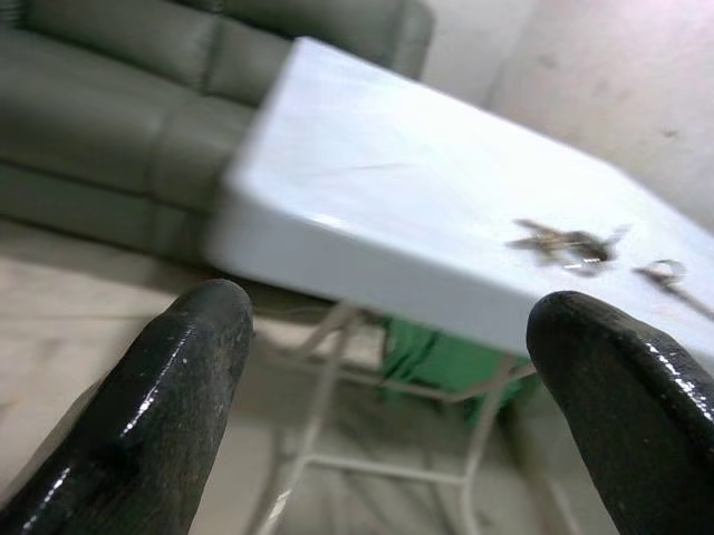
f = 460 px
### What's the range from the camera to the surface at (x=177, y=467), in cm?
Around 6.6 cm.

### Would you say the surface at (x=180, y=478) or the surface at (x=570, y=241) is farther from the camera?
The surface at (x=570, y=241).

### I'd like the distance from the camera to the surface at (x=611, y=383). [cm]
Around 7.3 cm.

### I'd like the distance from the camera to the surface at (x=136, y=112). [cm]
Around 94.5 cm.

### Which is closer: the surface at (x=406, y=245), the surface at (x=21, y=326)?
The surface at (x=406, y=245).

